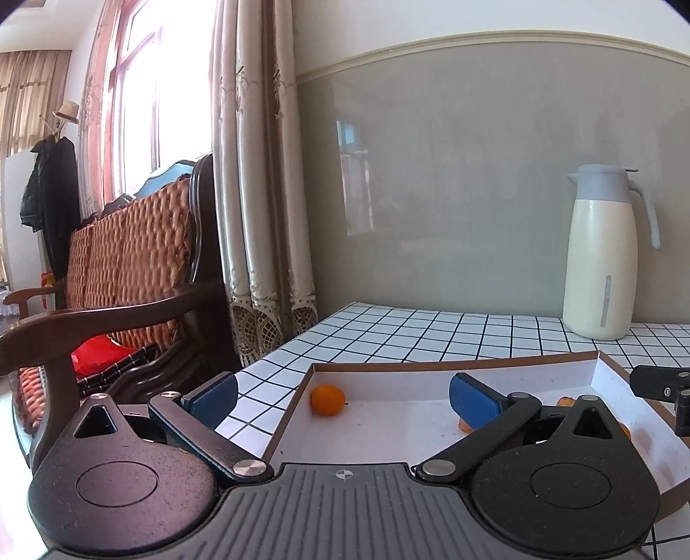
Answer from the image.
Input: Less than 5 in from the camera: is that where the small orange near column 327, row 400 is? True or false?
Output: false
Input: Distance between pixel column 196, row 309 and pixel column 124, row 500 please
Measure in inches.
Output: about 28.4 in
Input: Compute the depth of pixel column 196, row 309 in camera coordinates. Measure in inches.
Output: about 27.4 in
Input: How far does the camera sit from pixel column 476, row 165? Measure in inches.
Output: about 20.7 in
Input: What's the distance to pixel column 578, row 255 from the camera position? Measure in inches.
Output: about 15.7 in
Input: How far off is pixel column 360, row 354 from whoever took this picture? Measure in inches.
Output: about 17.7 in
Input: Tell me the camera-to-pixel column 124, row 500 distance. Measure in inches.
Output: about 1.6 in
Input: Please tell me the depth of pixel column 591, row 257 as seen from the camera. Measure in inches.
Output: about 14.8 in
